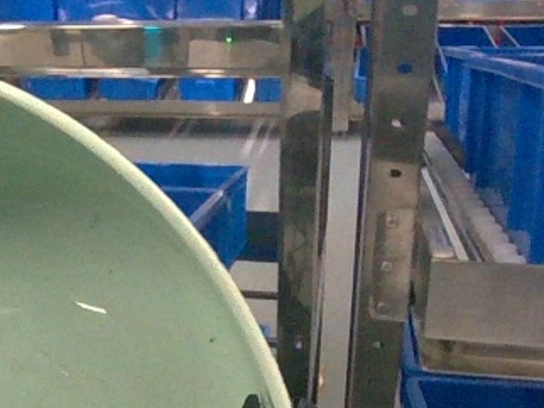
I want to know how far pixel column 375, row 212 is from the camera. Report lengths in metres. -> 0.717 metres
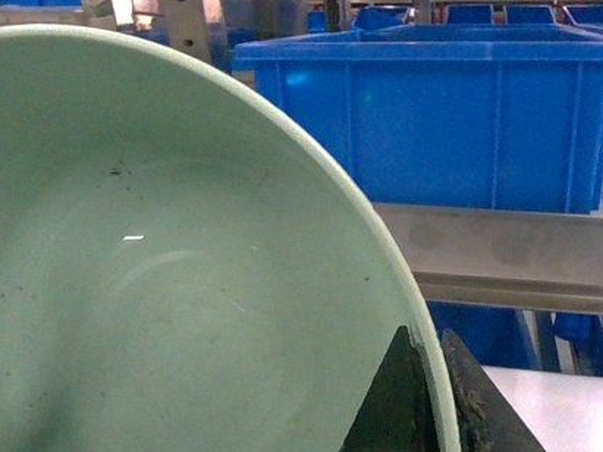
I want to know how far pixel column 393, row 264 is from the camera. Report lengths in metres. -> 0.083 metres
